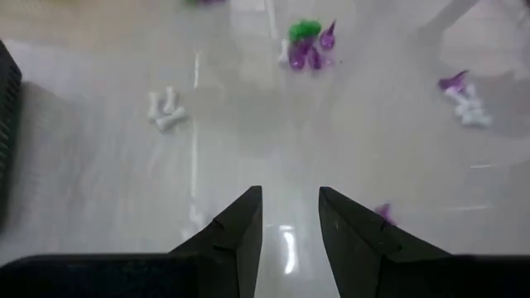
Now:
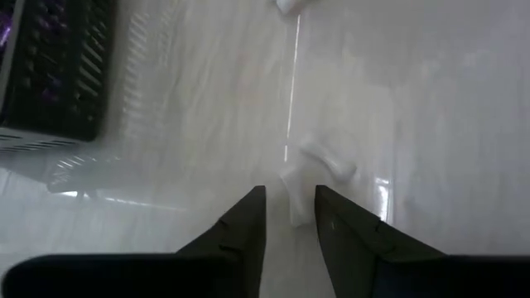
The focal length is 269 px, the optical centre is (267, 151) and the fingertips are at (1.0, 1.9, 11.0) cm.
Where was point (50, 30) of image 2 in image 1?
out of view
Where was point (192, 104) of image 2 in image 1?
[92, 196]
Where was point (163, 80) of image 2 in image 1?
[65, 178]
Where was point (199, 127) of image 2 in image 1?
[98, 213]
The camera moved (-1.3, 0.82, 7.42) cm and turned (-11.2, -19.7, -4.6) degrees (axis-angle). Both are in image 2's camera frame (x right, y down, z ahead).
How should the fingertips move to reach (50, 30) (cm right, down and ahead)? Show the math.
Match in image 1: out of view, so can't triangulate
Depth ~ 10.6 cm
Right of the camera ~ -8.7 cm
Down from the camera ~ -4.8 cm
From the fingertips = (right, down, depth) - fingertips = (-8.7, -4.8, 10.6) - (1.0, 1.9, 11.0) = (-9.7, -6.7, -0.4) cm
Is that point where the fingertips would close? no
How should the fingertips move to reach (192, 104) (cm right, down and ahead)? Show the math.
Match in image 1: (92, 196)
Lens distortion: small
Corrected for the turn = (92, 196) rotated by (11.2, 19.7, 4.6) degrees = (204, 131)
Disparity in y = 131 - 104 = 27 px
Pixels from centre = 131 - 151 = -20 px
Depth = (focal length * move down - pixels from centre * move ahead) / disparity = (269 * 0.82 - (-20) * 7.42) / 27 = (220.58 - (-148.4)) / 27 = 368.98 / 27 = 13.7 cm
Right of the camera = (x - centre x) * depth / focal length = (192 - 267) * 13.7 / 269 = -3.8 cm
Down from the camera = (y - centre y) * depth / focal length = (104 - 151) * 13.7 / 269 = -2.4 cm
From the fingertips = (right, down, depth) - fingertips = (-3.8, -2.4, 13.7) - (1.0, 1.9, 11.0) = (-4.8, -4.3, 2.7) cm
Is that point where the fingertips would close? no
